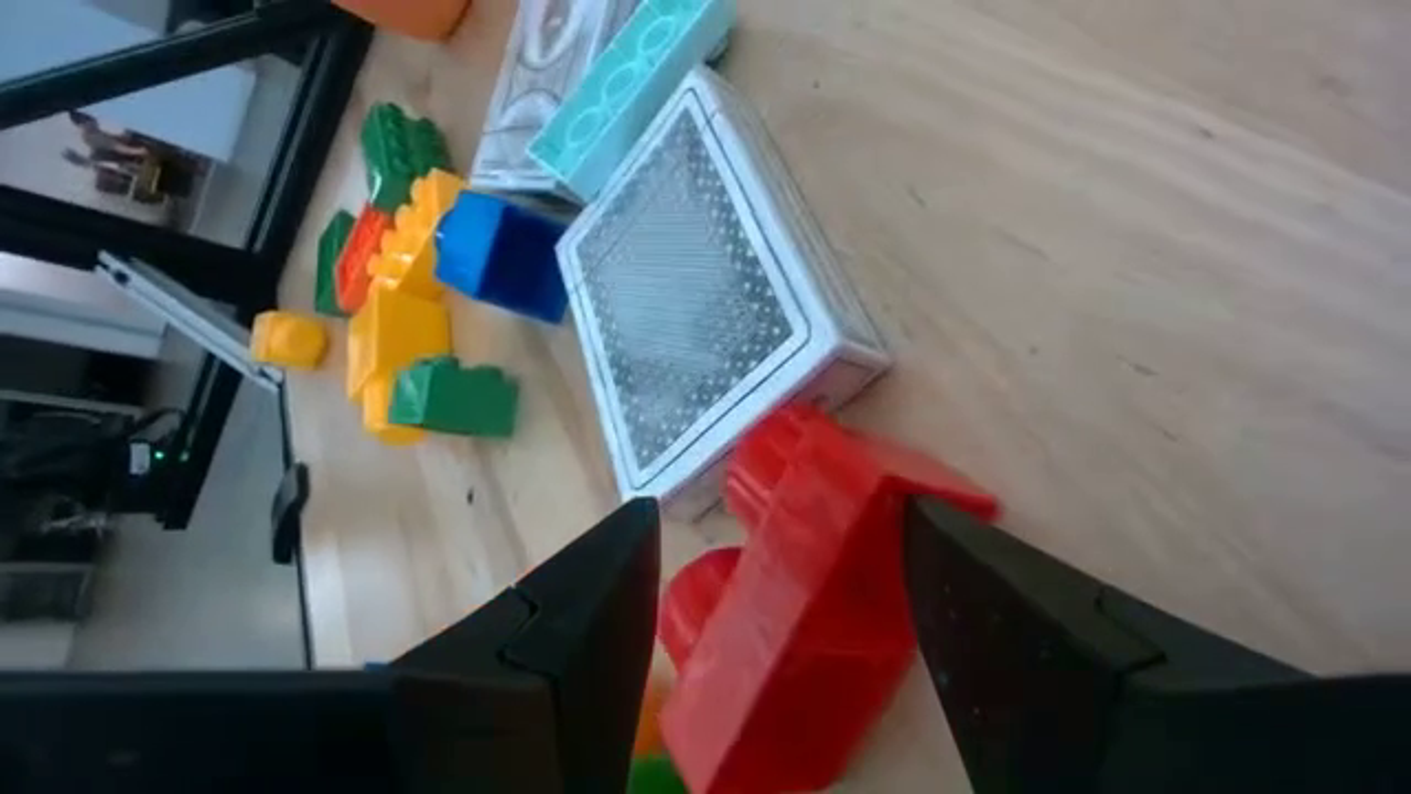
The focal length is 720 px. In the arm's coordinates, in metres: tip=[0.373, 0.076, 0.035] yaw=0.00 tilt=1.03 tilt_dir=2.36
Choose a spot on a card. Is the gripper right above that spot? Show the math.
Card: at (695, 327)
Going straight down, the gripper lands at: (799, 522)
Gap right in the image ~ -0.037 m
Gap up in the image ~ 0.047 m
Image right, in the arm's axes = (cos(yaw), sin(yaw)) = (cos(0.00), sin(0.00)) = (1.000, 0.000)
Image up, in the arm's axes = (-sin(yaw), cos(yaw)) = (0.000, 1.000)
Move = gap right * image right + gap up * image up = -0.037 * (1.000, 0.000) + 0.047 * (0.000, 1.000) = (-0.037, 0.047) m
Target = tip + move = (0.373, 0.076) + (-0.037, 0.047) = (0.336, 0.123) m
Distance to move = sqrt((-0.037)**2 + 0.047**2) = 0.060 m
Lined up (within 0.02 m)? 0.060 >= 0.02, so no
